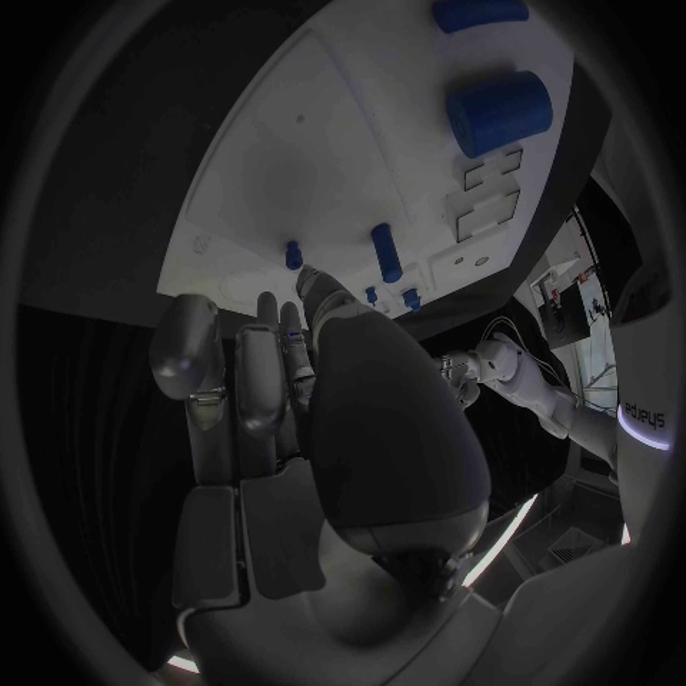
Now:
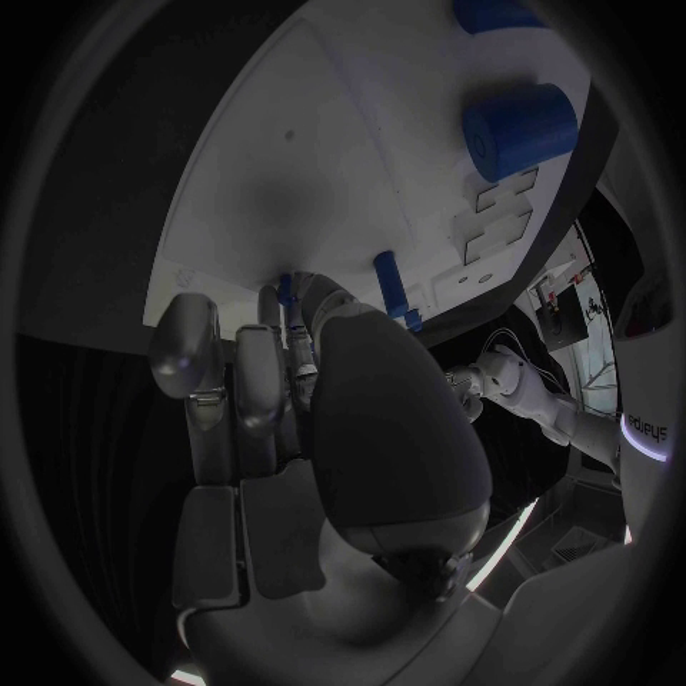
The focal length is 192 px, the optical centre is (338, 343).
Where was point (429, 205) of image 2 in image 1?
[421, 184]
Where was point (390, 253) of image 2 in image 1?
[387, 226]
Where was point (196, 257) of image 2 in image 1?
[215, 222]
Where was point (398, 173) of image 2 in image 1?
[391, 154]
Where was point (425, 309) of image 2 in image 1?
[423, 290]
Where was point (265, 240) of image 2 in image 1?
[276, 208]
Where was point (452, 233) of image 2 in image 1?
[445, 212]
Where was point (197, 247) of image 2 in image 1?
[218, 212]
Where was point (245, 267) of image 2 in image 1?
[257, 234]
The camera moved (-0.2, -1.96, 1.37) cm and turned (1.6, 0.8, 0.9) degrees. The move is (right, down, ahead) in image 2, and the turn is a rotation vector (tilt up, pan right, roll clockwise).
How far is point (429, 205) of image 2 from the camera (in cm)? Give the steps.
In image 1: (421, 184)
Lens distortion: too large to triangulate
Depth ~ 11.2 cm
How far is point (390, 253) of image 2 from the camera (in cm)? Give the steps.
In image 1: (387, 226)
Lens distortion: too large to triangulate
Depth ~ 12.8 cm
